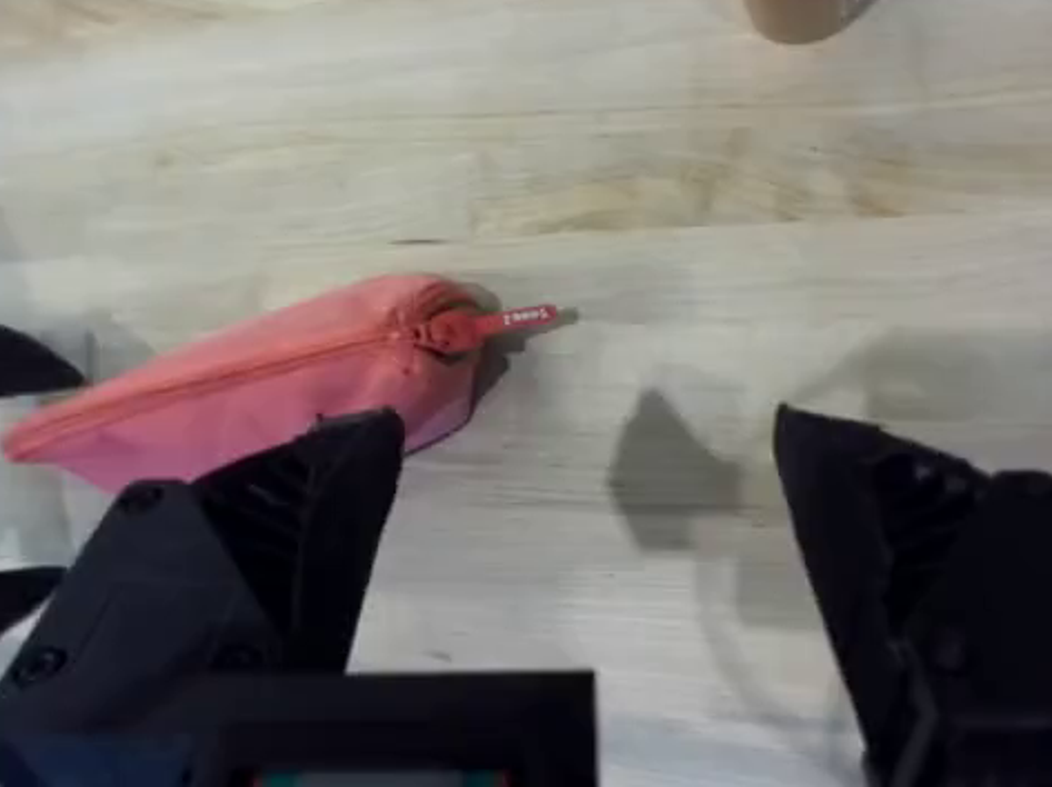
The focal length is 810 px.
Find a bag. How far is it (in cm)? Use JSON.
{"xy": [363, 350], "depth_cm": 34.8}
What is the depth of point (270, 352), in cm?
36.0
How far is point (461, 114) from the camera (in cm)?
42.3
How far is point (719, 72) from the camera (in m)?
0.386
